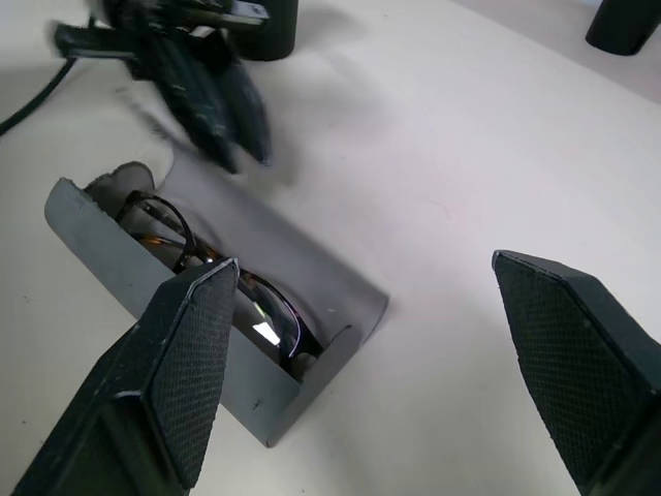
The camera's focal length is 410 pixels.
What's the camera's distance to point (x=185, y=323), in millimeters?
69 millimeters
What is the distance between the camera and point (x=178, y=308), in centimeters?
6.9 centimeters
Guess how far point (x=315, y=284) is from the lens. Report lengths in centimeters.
20.8 centimeters
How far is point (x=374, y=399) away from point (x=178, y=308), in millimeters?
122 millimeters
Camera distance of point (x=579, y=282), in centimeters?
7.3 centimeters
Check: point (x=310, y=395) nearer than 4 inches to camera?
no
